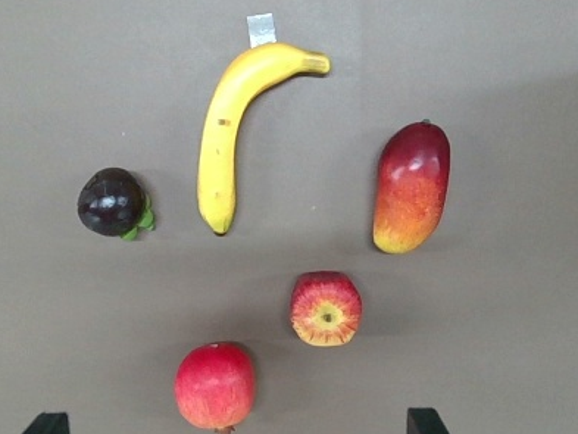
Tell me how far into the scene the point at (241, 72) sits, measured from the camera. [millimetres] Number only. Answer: 502
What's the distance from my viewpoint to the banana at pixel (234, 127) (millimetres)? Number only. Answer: 510
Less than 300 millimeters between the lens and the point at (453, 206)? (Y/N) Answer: N
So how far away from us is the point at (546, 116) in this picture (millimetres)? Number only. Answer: 538
